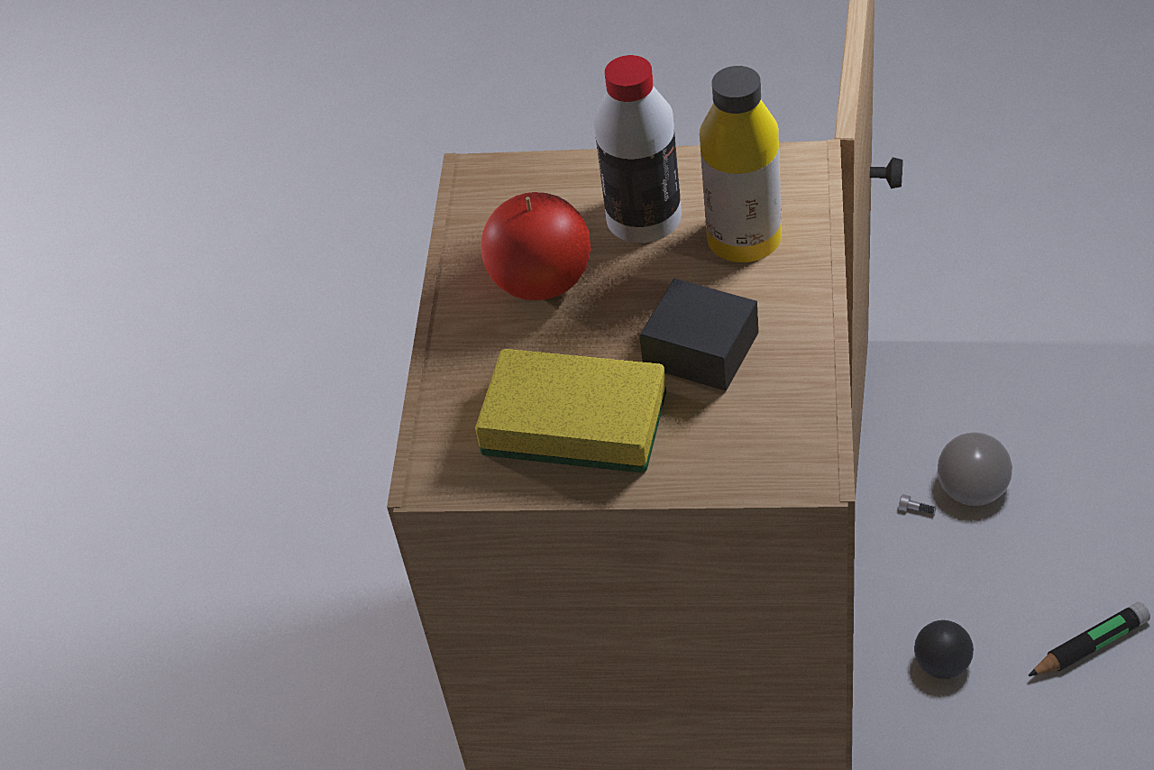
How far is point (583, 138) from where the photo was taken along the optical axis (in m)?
2.095

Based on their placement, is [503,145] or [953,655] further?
[503,145]

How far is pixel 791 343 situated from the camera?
118.2 cm

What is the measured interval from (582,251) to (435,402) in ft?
0.445

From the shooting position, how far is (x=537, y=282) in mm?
1191

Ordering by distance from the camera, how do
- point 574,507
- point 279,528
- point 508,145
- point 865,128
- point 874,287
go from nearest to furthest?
point 574,507, point 865,128, point 279,528, point 874,287, point 508,145

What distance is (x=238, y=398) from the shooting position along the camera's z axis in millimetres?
1892

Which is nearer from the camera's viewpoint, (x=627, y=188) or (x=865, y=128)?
(x=627, y=188)

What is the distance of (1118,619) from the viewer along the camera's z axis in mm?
1592

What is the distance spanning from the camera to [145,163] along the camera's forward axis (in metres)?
2.146

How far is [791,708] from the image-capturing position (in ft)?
4.160

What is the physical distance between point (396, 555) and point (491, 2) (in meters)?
0.826

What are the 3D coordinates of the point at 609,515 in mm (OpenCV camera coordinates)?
(20, 78, 1115)

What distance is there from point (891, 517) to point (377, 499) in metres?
0.485

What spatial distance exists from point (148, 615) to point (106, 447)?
219 mm

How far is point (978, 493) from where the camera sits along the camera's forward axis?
166.9 centimetres

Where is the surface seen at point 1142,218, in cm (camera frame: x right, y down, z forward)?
(58.3, -17.1, 192.3)
